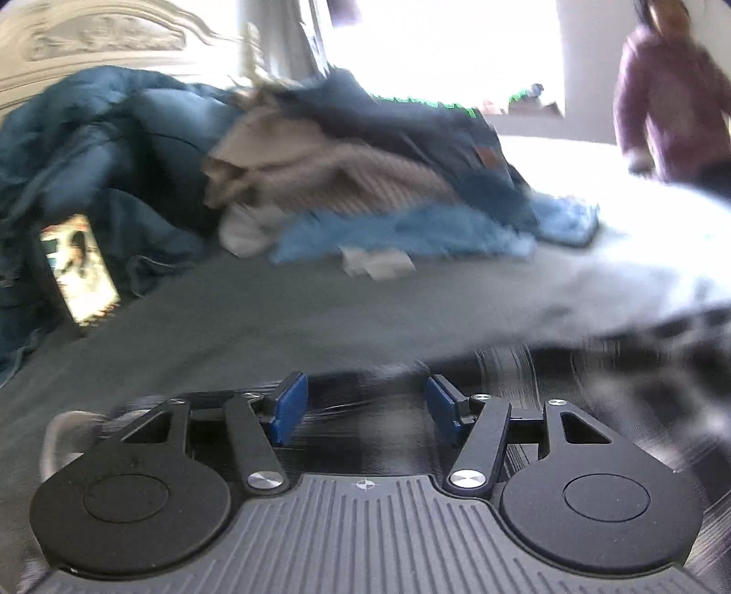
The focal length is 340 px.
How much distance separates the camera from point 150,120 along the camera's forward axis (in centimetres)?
42.8

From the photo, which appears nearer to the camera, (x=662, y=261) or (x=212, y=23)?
(x=662, y=261)

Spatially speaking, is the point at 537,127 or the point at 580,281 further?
the point at 537,127

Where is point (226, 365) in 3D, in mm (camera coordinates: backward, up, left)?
(-232, -47, 102)

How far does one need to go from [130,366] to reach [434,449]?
0.252 metres

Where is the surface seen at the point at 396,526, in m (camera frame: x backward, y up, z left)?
(-0.052, -0.040, -0.005)

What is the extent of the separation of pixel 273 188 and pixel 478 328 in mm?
324

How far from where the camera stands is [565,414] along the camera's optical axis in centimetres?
8.3

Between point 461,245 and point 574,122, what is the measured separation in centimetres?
204.7

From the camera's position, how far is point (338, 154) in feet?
1.355

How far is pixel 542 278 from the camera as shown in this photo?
28.8 centimetres

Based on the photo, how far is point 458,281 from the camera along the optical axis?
1.003 feet

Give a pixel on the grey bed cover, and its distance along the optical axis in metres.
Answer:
(273, 310), 0.297 metres

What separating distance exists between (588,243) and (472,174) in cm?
17.6

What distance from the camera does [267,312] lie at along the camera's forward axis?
0.964 feet

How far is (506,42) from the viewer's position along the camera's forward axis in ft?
6.041

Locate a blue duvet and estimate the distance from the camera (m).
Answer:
(113,136), 0.390 m

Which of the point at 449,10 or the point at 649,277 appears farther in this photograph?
the point at 449,10

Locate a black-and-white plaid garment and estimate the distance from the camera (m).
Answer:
(593, 378), 0.170 m

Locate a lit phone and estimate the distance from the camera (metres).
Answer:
(81, 270), 0.317 metres

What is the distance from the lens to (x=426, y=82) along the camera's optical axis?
2.214 metres
